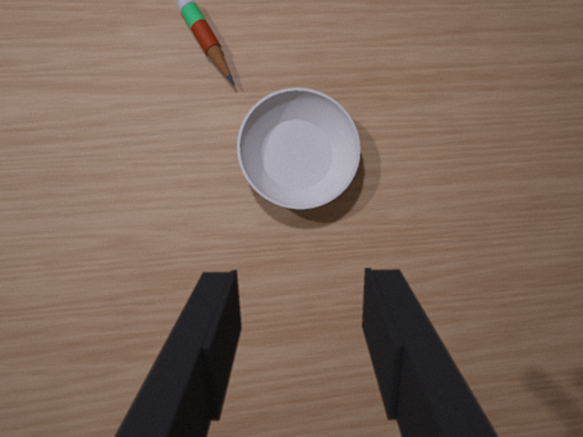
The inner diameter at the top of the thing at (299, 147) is 0.114 meters.
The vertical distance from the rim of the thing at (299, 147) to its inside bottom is 0.025 meters.
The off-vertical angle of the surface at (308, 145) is 90 degrees.
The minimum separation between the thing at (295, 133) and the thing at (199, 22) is 0.041 meters.
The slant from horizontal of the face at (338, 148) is 39 degrees.
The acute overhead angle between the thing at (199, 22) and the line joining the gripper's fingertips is 60 degrees.
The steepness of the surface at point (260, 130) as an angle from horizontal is 40 degrees.
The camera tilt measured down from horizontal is 83 degrees.
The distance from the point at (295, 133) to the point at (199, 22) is 0.147 meters.
